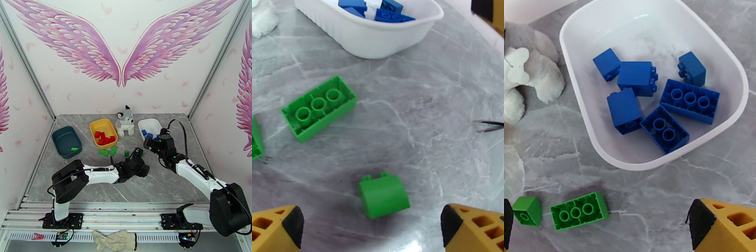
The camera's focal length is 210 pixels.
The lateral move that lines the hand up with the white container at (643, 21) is 6.9 cm right.
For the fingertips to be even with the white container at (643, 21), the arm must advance 28.0 cm.
